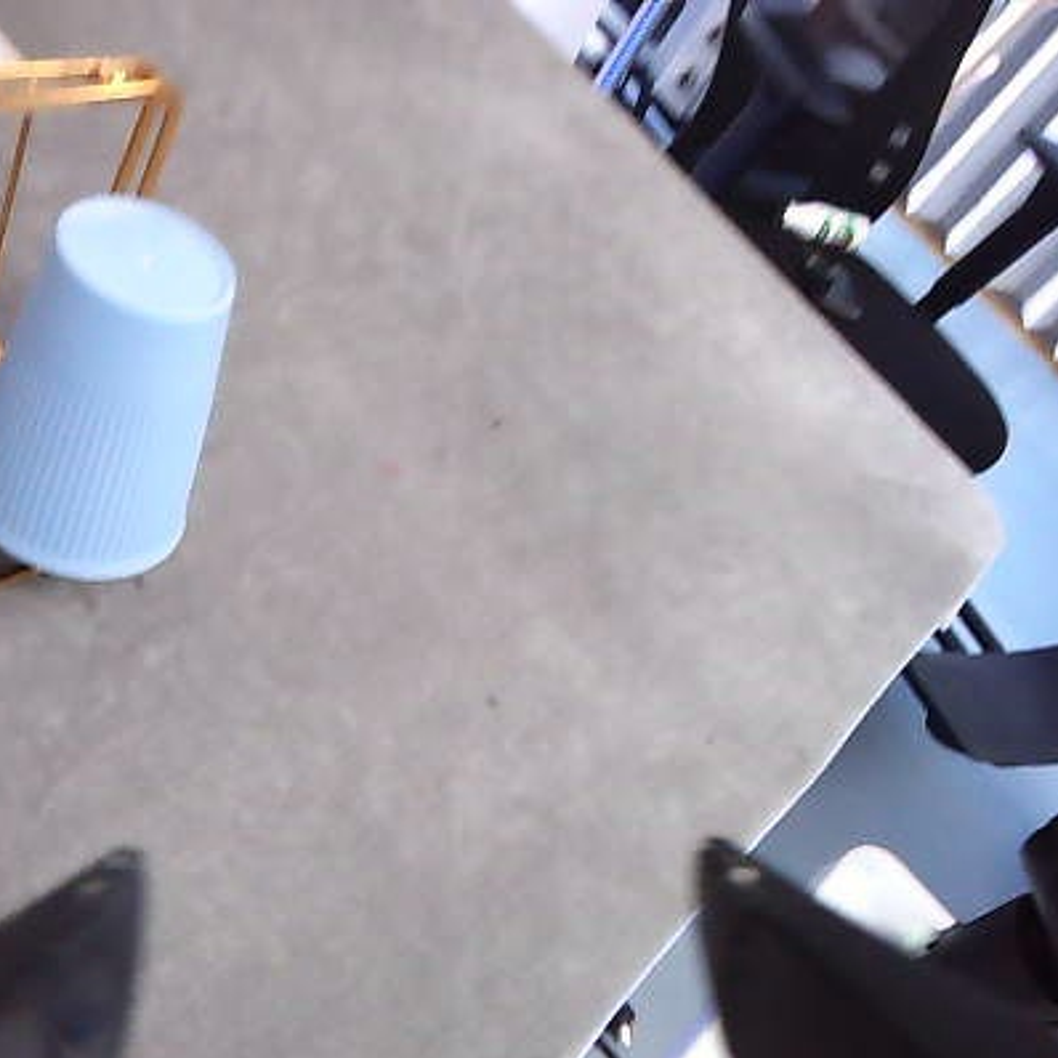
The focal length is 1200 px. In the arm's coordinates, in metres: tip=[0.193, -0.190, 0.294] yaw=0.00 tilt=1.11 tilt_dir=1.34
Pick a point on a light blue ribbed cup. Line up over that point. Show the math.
Light blue ribbed cup: at (75, 466)
Going straight down, the gripper lands: below the picture
Gap right in the picture ≈ -0.041 m
Gap up in the picture ≈ 0.235 m
Picture right, in the arm's axes = (cos(yaw), sin(yaw)) = (cos(0.00), sin(0.00)) = (1.000, 0.000)
Picture up, in the arm's axes = (-sin(yaw), cos(yaw)) = (0.000, 1.000)
Move = gap right × picture right + gap up × picture up = -0.041 × (1.000, 0.000) + 0.235 × (0.000, 1.000) = (-0.041, 0.235) m
New position = tip + move = (0.193, -0.190) + (-0.041, 0.235) = (0.152, 0.045) m
Length of the move = √((-0.041)² + 0.235²) = 0.239 m
Already lined up (within 0.02 m)? 0.239 ≥ 0.02, so no
